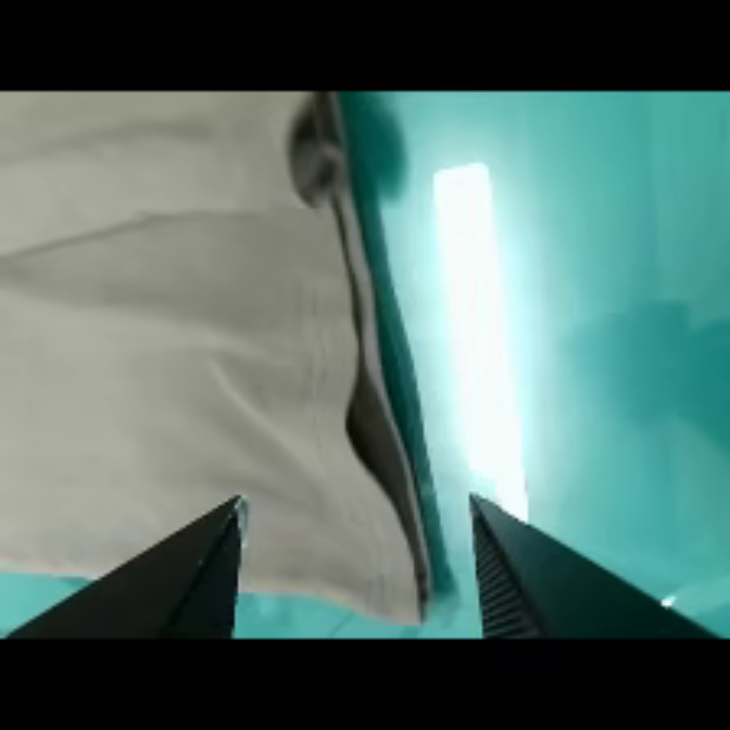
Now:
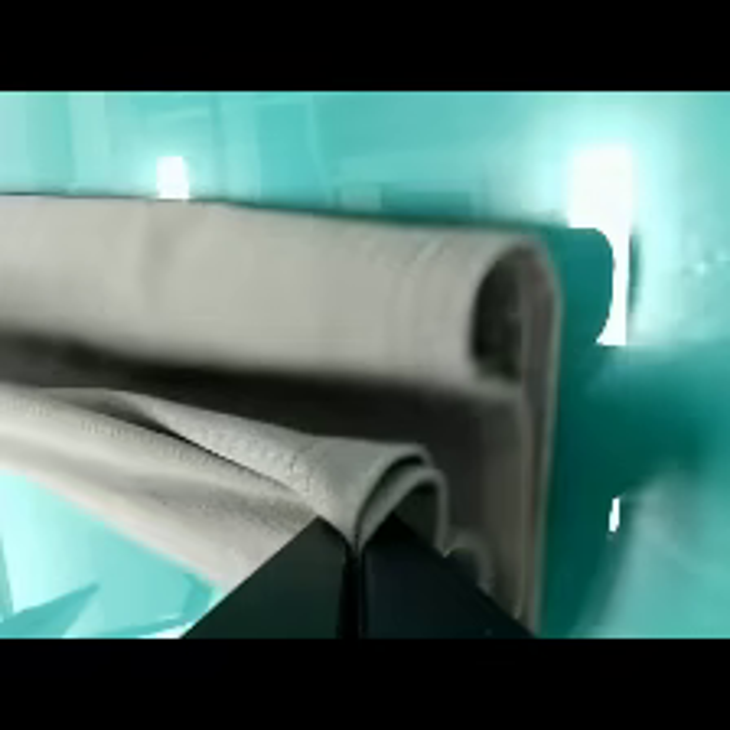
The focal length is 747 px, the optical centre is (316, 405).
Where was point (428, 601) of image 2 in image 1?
on the gripper
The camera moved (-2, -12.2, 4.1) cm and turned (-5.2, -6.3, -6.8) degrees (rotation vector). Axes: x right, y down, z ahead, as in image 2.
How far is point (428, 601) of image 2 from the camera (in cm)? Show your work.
Match in image 1: it moves with the camera, so can't triangulate
Depth ≈ 11.6 cm
